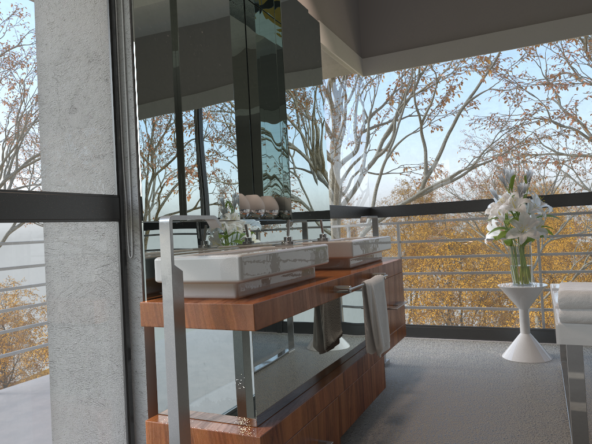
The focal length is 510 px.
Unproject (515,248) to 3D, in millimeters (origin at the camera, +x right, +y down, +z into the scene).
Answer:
(1442, 207, 3370)

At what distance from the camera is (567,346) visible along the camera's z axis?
6.57 ft

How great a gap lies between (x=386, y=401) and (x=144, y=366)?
1.42 m

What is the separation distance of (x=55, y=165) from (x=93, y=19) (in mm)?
1772

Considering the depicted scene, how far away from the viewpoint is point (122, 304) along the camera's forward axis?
5.95 feet

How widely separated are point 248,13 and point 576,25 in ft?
7.73

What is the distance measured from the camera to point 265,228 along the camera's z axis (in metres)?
2.61

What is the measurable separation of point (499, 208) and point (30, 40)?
329cm

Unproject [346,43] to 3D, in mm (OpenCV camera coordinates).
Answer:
(388, -1348, 3975)

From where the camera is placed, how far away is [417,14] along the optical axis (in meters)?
4.13

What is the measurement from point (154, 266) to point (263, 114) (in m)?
1.37

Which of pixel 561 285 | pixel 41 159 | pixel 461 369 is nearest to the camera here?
pixel 561 285

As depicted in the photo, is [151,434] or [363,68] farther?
[363,68]

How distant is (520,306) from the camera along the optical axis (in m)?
3.38

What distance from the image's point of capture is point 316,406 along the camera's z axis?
75.9 inches

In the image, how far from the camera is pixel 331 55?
8.03 m

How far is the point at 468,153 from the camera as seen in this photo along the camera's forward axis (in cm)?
595

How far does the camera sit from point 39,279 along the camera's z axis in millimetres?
3232

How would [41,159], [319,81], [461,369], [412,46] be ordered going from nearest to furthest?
[461,369]
[319,81]
[412,46]
[41,159]

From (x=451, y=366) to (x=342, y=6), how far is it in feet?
8.98

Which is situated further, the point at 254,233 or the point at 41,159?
the point at 41,159

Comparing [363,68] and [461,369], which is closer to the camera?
[461,369]

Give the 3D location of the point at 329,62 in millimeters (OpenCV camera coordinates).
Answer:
(514, -2384, 7930)
